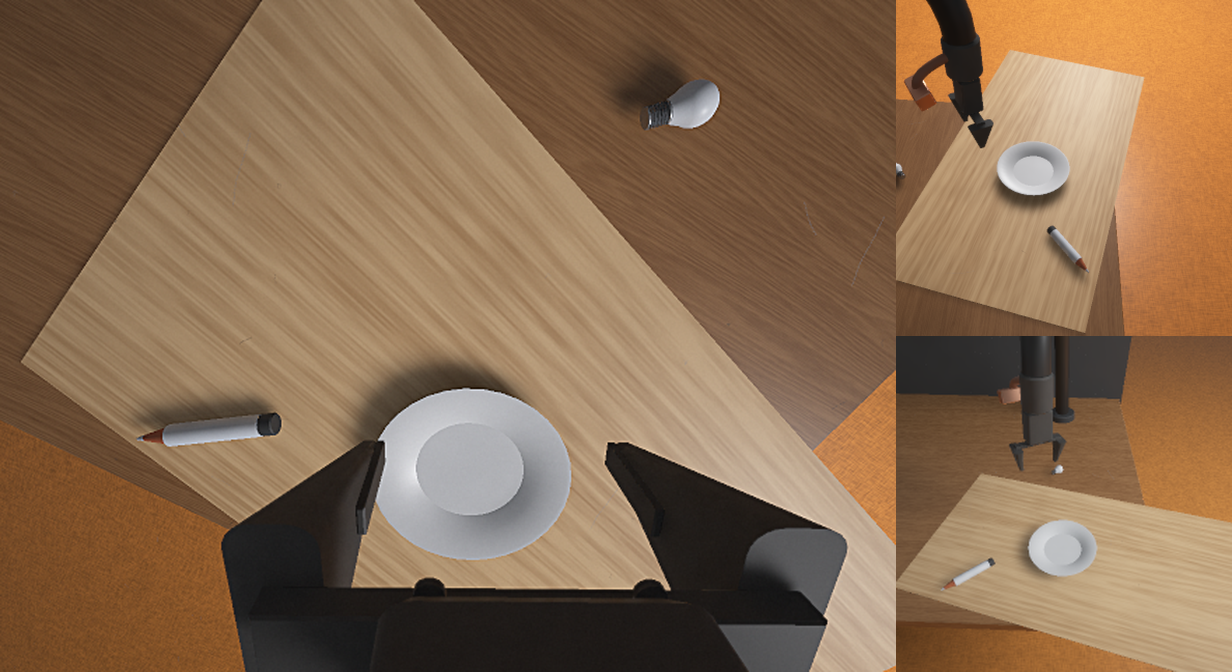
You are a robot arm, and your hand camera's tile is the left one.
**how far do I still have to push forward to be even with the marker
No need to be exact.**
14 cm

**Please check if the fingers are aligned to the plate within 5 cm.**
No

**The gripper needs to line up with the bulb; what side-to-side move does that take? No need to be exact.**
11 cm to the right

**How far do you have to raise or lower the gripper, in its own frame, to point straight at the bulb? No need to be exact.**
12 cm up

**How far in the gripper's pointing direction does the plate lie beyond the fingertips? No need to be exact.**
14 cm

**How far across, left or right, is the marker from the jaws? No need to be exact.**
18 cm to the left

